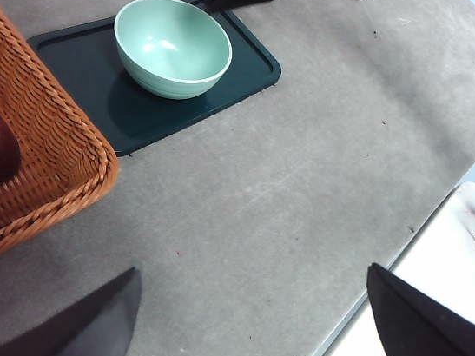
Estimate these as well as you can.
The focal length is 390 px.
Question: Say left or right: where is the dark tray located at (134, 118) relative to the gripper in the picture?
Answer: left

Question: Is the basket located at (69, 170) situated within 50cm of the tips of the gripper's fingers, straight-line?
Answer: yes

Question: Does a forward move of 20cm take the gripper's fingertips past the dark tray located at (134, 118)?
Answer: no

